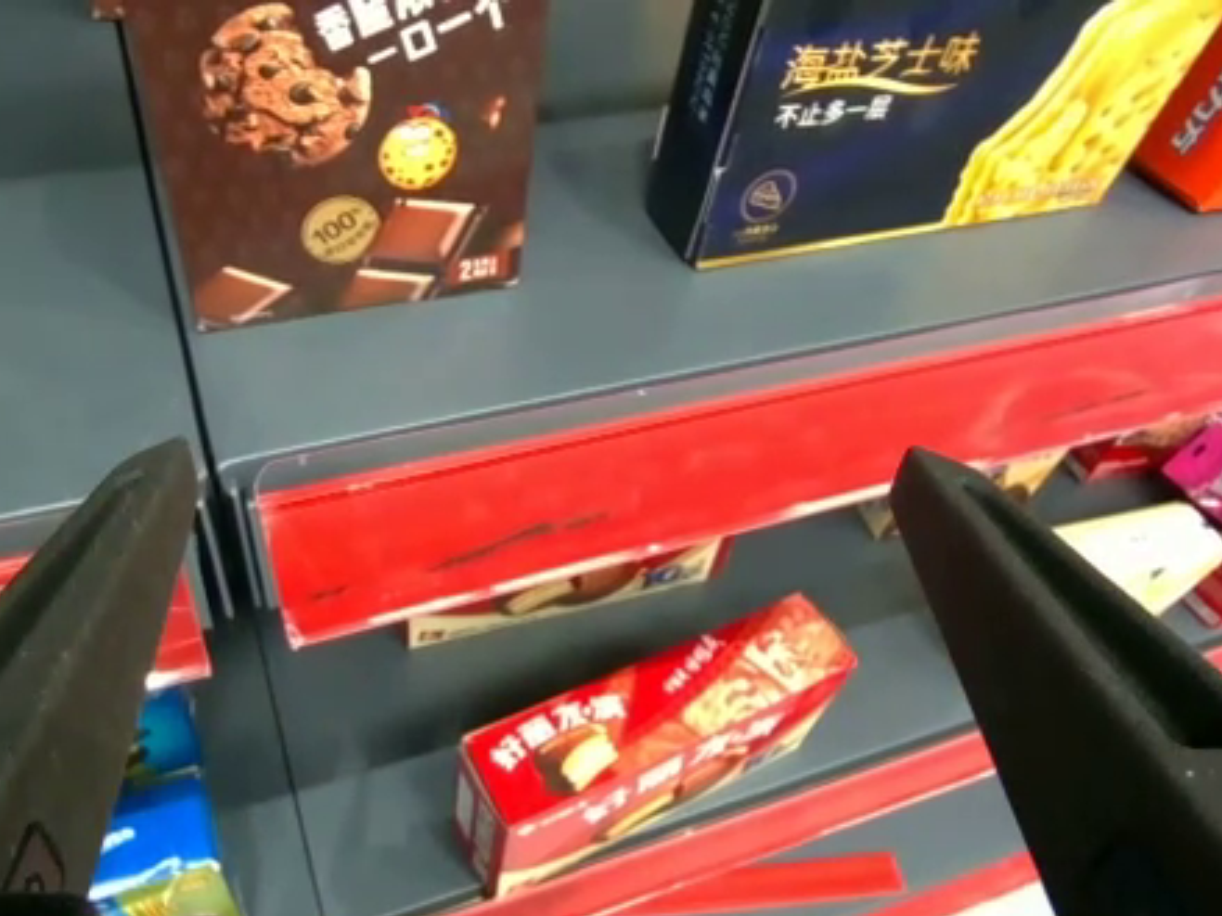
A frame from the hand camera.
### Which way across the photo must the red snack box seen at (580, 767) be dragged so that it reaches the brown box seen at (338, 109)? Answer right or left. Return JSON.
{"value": "left"}

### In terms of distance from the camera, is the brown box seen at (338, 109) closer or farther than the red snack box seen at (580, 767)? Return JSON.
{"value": "closer"}

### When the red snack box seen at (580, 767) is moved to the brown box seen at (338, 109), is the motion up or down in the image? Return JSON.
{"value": "up"}

